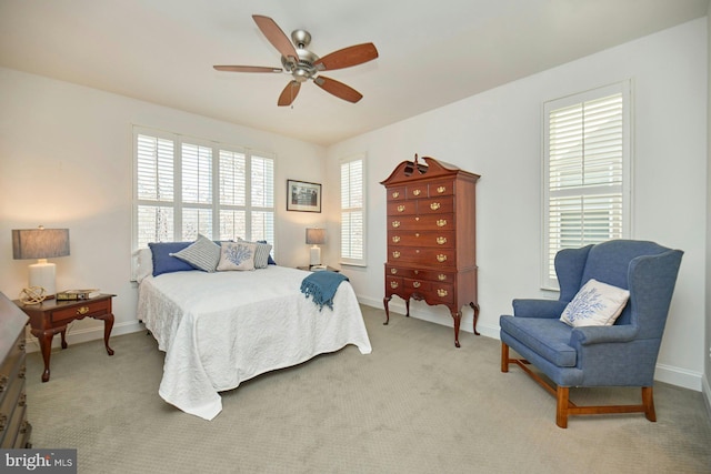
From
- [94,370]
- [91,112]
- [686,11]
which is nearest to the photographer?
[686,11]

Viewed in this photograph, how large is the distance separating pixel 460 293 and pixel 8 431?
10.2 feet

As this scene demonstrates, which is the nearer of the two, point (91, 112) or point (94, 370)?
point (94, 370)

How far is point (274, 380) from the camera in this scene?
236 centimetres

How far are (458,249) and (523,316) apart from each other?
3.02 feet

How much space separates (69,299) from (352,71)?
3299 mm

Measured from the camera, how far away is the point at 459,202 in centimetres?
315

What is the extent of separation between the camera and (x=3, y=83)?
2.82 m

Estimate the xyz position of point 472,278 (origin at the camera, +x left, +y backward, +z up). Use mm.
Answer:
(-1312, -3340, -460)

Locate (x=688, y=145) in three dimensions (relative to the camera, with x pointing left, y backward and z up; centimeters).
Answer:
(-250, -224, 68)

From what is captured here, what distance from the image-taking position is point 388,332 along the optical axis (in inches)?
136

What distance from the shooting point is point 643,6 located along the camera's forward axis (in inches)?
81.2

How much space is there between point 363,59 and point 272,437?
2457 millimetres

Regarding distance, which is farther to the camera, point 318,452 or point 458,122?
point 458,122

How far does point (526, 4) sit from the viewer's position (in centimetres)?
202

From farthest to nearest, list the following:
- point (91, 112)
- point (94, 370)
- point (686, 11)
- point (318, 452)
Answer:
point (91, 112), point (94, 370), point (686, 11), point (318, 452)

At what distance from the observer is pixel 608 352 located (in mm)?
1784

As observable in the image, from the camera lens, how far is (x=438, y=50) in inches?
99.7

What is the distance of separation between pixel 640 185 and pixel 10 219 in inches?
222

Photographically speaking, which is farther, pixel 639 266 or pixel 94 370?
pixel 94 370

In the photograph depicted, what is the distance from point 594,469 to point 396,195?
2.82 meters

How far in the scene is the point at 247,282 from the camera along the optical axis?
2.79 meters

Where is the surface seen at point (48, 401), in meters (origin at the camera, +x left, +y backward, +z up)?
(2.12, -2.06, -1.13)
